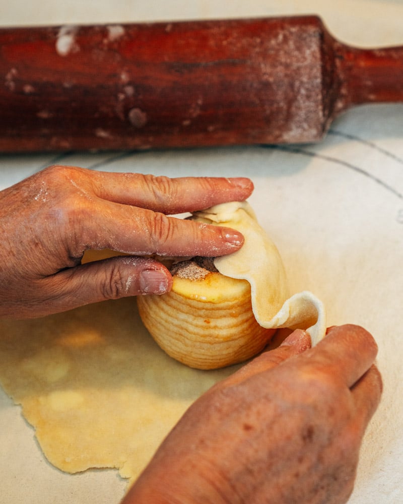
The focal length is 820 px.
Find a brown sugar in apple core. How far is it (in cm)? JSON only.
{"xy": [194, 268], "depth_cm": 41.9}
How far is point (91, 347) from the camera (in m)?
0.464
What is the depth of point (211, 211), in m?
0.436
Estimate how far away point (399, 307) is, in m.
0.472
